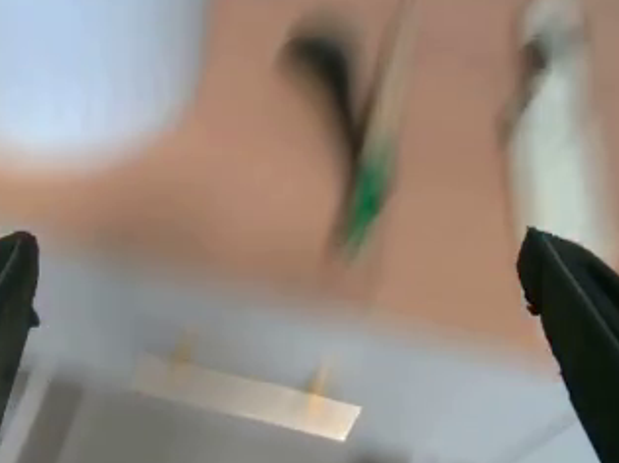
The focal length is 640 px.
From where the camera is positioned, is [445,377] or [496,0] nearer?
[445,377]

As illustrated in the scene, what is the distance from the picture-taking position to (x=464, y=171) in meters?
0.403

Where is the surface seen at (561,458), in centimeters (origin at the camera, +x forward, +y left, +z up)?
(40.4, -15.3, -13.9)

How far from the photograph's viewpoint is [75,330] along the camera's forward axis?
377mm

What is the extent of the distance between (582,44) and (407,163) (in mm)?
226

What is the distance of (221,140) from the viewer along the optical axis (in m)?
0.377

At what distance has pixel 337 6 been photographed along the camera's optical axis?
486 millimetres

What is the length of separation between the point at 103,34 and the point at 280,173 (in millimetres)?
128

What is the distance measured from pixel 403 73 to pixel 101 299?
260mm

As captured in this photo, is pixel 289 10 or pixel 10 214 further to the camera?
pixel 289 10

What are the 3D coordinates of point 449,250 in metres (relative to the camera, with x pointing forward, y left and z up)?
(0.360, -0.075, -0.011)

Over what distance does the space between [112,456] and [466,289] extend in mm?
464

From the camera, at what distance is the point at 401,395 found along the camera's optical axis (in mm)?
372

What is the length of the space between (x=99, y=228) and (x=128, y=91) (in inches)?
2.81

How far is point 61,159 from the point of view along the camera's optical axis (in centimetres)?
33.4

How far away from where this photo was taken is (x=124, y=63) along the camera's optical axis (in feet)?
0.999

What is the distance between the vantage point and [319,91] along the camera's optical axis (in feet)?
1.380

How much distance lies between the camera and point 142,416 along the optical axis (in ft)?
2.208

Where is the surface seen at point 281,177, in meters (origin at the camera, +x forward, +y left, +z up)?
(0.369, 0.017, 0.031)

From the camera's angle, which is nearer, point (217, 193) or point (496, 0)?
point (217, 193)

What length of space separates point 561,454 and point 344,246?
0.191 meters
